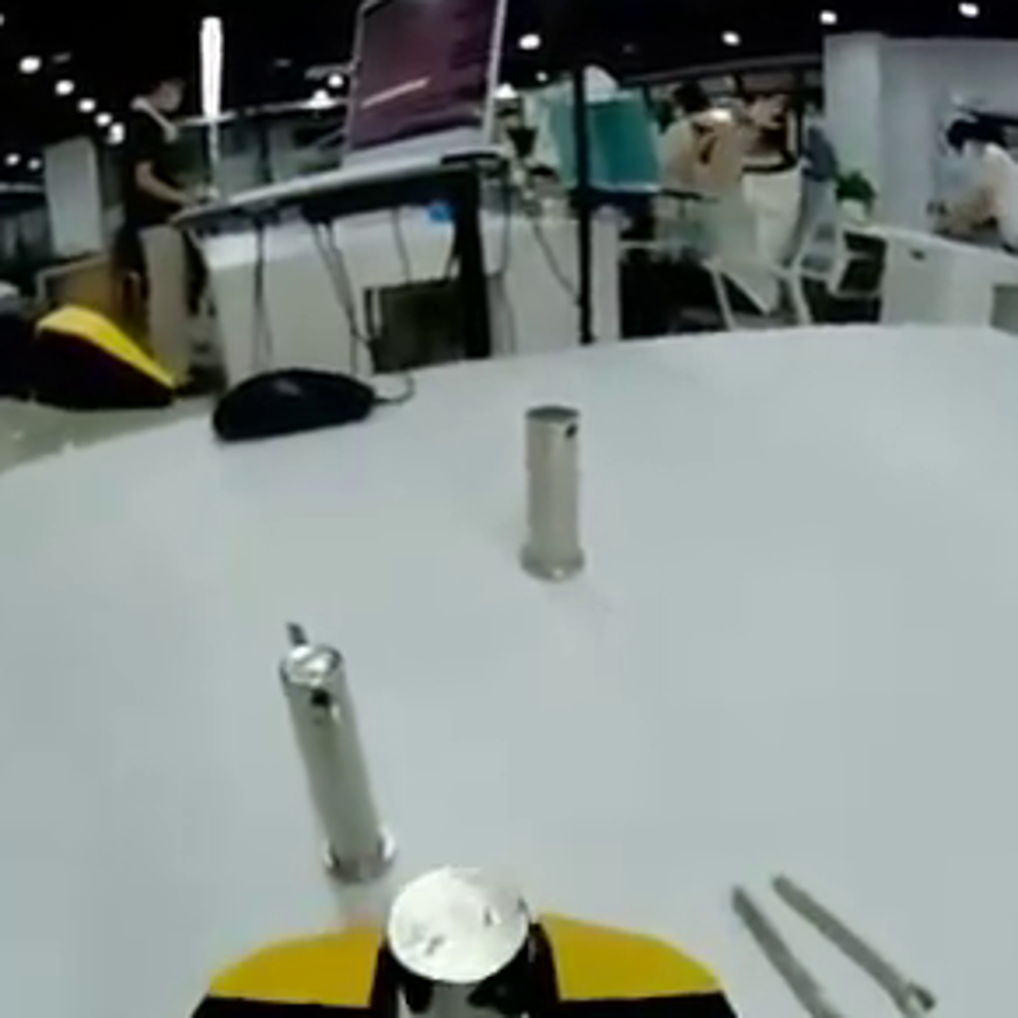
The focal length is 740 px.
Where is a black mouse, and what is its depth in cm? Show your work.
Location: (292, 400)
Edge pixels: (215, 412), (371, 390)
Size in the image = sqrt((371 - 215)^2 + (412 - 390)^2) = 158 px
True size: about 10.4 cm
Depth = focal length * true size / size in the image = 740 * 10.4 / 158 = 48.7 cm
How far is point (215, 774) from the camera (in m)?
0.21
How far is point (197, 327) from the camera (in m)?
3.52
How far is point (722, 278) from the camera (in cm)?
200.6
